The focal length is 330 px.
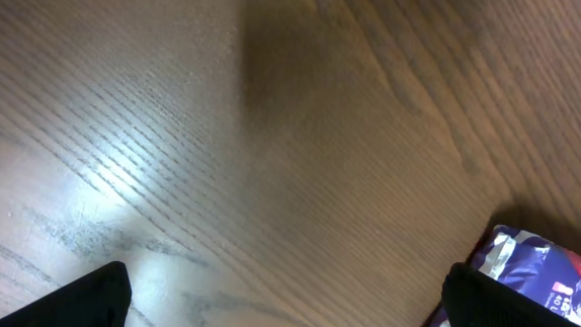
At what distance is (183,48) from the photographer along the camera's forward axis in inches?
7.93

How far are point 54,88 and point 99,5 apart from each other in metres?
0.057

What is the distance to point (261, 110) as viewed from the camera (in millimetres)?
221

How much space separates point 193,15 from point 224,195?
11.8 centimetres

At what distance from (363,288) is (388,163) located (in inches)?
4.29

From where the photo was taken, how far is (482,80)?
24.5 centimetres

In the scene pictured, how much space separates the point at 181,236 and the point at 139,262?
0.119ft

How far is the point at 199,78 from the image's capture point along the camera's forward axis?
0.208 m

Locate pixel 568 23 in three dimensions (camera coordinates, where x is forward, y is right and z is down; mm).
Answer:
(245, 206, -104)

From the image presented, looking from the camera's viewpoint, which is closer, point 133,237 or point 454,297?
point 454,297

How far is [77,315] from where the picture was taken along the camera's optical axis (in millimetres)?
73

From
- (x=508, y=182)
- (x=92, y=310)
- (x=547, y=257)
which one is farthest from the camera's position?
(x=508, y=182)

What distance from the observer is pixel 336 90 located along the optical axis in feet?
0.743

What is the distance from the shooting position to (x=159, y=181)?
221 mm

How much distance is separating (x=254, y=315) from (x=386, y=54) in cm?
22.3

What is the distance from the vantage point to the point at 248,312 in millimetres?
262

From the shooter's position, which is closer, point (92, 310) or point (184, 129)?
point (92, 310)

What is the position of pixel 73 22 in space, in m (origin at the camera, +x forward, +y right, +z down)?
(0.187, -0.126, -0.081)

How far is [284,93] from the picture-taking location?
0.221 m

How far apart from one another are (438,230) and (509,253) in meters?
0.051

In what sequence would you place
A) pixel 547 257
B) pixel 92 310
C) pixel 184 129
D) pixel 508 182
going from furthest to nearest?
pixel 508 182
pixel 547 257
pixel 184 129
pixel 92 310

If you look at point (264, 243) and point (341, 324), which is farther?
point (341, 324)

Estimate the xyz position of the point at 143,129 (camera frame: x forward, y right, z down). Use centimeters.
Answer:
(21.0, -9.5, -2.2)
